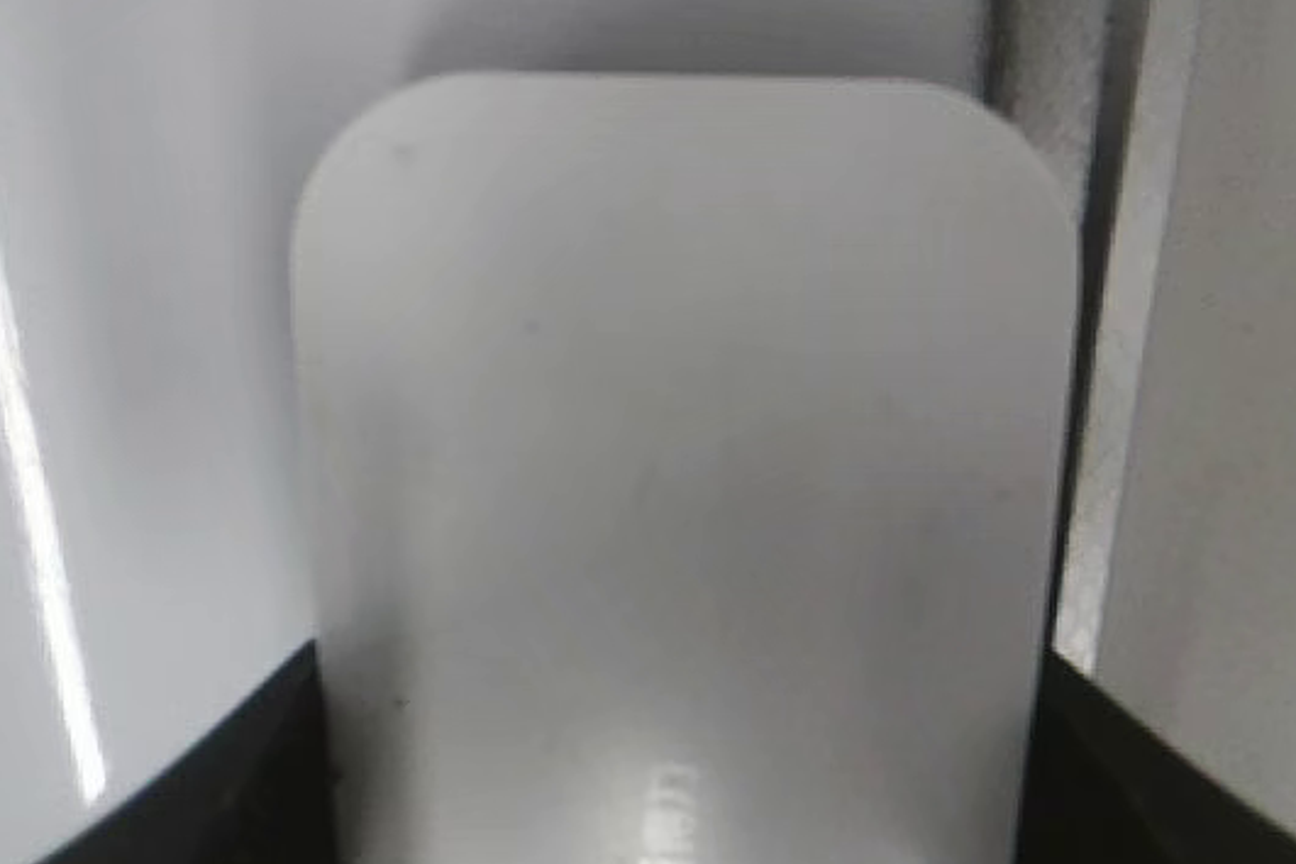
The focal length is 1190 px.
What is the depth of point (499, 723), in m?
0.102
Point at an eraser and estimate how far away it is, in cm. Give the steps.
Position in the image: (677, 457)
Edges: (320, 582), (1048, 582)
Size in pixels = 1048 - 320 = 728 px
True size ≈ 6.0 cm
Depth = focal length · true size / size in pixels = 1190 · 6.0 / 728 = 9.8 cm
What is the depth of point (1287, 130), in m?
0.125
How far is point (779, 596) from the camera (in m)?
0.097
